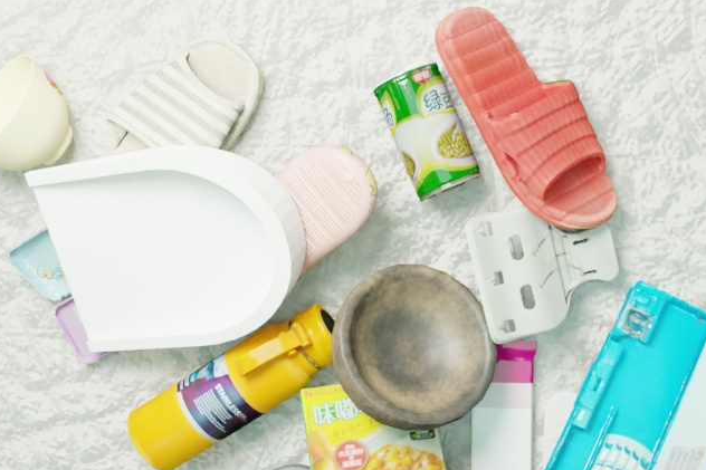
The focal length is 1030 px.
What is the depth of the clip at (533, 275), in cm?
101.0
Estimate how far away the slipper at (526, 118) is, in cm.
96.1
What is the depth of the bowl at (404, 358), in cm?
99.6
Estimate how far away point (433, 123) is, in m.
0.957
